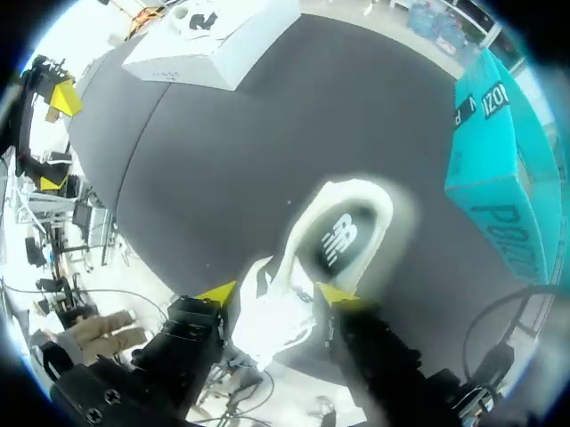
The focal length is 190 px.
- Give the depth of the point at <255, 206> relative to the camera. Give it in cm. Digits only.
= 27.2
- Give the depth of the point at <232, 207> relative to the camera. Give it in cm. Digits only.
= 27.9
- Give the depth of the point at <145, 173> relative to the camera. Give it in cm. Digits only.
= 32.1
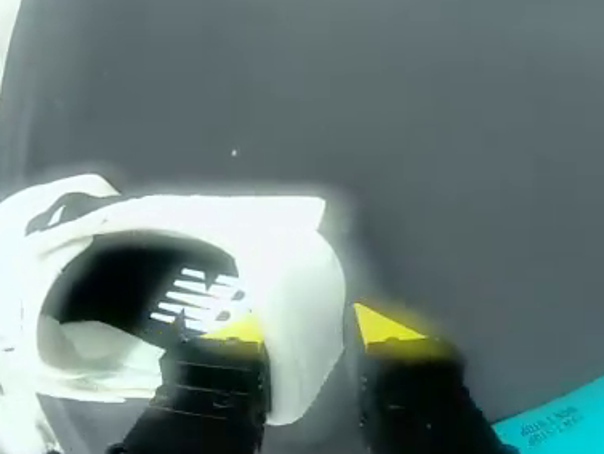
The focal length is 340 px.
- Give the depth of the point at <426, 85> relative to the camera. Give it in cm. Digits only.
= 17.7
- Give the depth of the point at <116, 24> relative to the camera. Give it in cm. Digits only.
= 19.9
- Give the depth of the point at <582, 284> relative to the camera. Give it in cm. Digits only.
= 17.2
